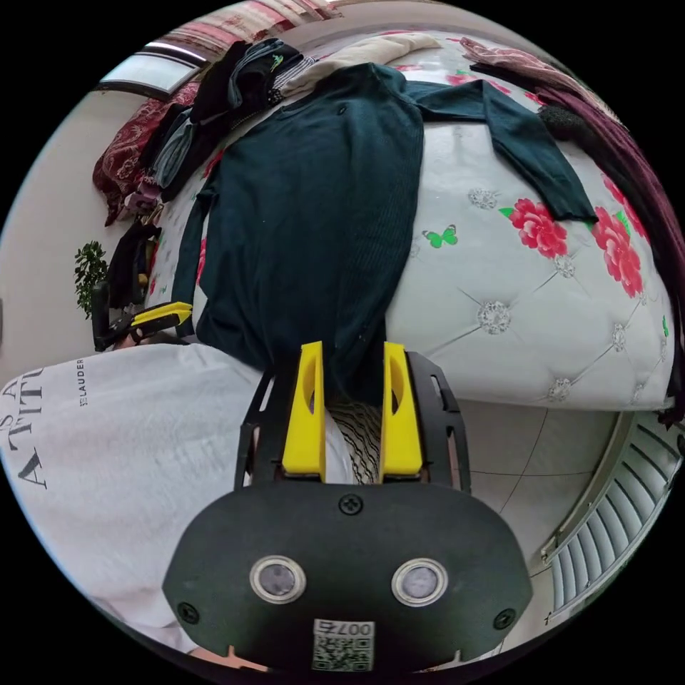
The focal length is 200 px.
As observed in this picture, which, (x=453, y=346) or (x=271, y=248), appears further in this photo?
(x=271, y=248)

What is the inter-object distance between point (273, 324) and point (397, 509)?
284 mm

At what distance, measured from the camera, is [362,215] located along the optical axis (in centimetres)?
23.2

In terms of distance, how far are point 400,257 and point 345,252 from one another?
71mm

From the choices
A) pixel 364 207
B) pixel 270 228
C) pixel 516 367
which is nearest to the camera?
pixel 516 367

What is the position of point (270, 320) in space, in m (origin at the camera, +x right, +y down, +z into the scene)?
(-0.111, -0.044, 0.289)

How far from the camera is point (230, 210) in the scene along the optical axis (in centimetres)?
34.0

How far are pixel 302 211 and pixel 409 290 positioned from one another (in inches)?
8.20

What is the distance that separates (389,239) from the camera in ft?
0.729

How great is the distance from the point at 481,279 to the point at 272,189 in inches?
14.83

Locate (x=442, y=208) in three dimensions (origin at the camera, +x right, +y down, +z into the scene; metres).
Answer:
(0.125, -0.179, 0.201)

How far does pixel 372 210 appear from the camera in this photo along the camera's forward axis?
8.92 inches

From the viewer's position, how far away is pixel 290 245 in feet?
0.914

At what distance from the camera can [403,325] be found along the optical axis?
22.5 cm

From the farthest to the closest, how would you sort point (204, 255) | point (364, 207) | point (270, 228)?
1. point (204, 255)
2. point (270, 228)
3. point (364, 207)

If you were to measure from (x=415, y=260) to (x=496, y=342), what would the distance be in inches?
5.22

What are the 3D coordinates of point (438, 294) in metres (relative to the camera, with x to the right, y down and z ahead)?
(0.107, -0.062, 0.208)

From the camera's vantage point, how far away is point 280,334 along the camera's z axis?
285mm

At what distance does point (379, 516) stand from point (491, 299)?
0.761 ft

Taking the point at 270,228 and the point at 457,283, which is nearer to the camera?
the point at 457,283

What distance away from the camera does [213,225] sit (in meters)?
0.368

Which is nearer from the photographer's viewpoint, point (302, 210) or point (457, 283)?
point (457, 283)

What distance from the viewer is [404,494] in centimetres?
4.6
